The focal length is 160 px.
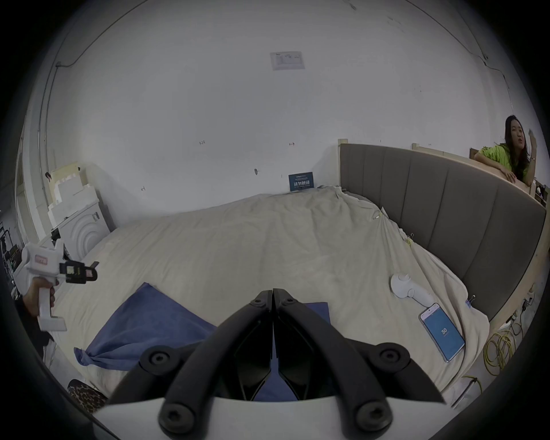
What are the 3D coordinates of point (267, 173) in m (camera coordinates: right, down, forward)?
(-0.052, -0.336, 1.126)

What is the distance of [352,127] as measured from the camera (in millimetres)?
1002

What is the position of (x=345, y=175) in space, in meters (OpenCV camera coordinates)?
(0.447, -0.288, 0.956)

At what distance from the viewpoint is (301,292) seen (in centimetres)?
38.6

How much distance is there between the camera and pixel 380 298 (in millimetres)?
310

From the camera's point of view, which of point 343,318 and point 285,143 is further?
point 285,143

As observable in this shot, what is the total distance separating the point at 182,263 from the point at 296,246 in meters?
0.43

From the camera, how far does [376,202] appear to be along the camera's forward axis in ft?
2.14

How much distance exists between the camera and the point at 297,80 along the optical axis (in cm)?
84.1

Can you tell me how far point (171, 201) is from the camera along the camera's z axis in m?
1.15

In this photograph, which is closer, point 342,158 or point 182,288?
point 182,288

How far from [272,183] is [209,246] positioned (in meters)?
0.70

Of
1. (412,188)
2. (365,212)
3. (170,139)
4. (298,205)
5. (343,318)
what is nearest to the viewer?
(343,318)

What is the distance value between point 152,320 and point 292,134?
121.6cm

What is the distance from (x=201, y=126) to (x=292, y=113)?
63.6 centimetres

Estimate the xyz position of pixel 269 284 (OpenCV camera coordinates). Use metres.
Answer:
(-0.016, 0.177, 0.425)

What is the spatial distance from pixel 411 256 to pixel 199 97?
142.5cm

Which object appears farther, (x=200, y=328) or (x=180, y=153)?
(x=180, y=153)

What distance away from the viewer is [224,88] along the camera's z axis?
836 millimetres

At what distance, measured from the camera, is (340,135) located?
103.1 cm

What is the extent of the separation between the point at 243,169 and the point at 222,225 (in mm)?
493

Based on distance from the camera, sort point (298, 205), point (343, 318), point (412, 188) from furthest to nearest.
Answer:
point (298, 205), point (412, 188), point (343, 318)

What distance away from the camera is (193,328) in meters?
0.31
